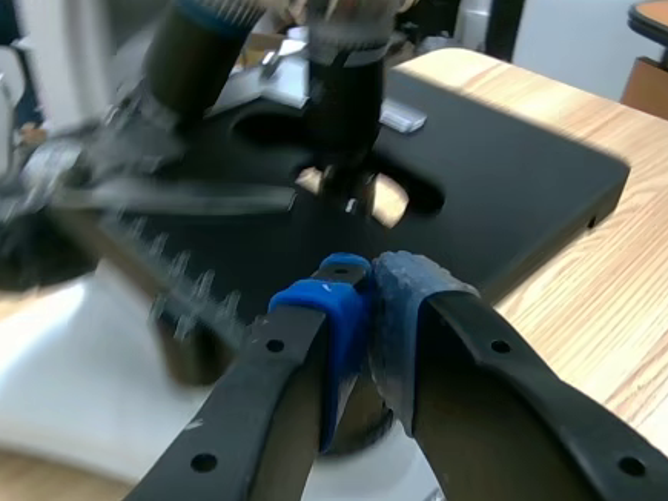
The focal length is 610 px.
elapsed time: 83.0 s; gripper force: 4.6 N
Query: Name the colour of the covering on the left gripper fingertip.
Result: Bright blue
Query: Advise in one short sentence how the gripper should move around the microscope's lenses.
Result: Move slowly and keep the fingers clear of the lenses so they don't get scratched or knocked.
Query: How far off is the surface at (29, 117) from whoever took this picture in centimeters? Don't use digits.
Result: One hundred twenty centimetres
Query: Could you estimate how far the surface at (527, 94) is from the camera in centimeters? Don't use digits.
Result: Sixty-six centimetres
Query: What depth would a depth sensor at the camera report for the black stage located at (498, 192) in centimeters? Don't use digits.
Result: Eighteen centimetres
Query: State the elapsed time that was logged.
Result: 83.0 s
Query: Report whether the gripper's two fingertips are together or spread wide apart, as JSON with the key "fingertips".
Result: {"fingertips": "together"}
